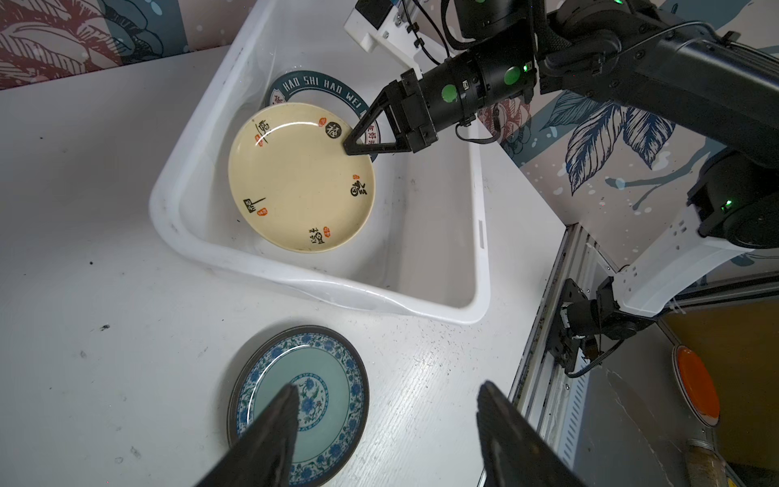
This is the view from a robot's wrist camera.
Q1. Do your fingertips sit left of the cream-yellow plate at (301, 188)? Reply YES or NO.
A1. NO.

Q2. Assuming the gripper does not move, does the plastic bin at (377, 276) need to slide leftward to line up with it? Reply YES or NO.
A2. NO.

Q3. Tell me if the plastic bin at (377, 276) is up or down from the cream-yellow plate at (301, 188) in this photo.
A3. down

